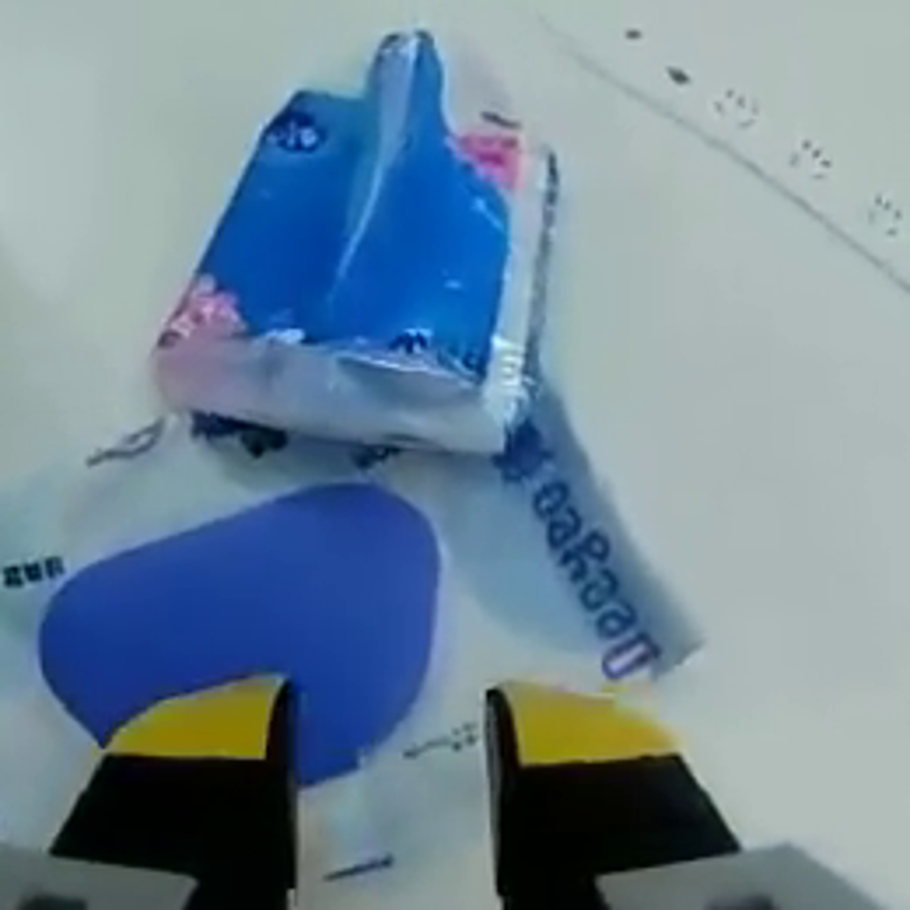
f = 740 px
> How much jaw opening does the small blue packet @ (x=358, y=306) require?
10.6 cm
> How far away does the small blue packet @ (x=358, y=306) sit from the point where this was shot?
19.2 cm
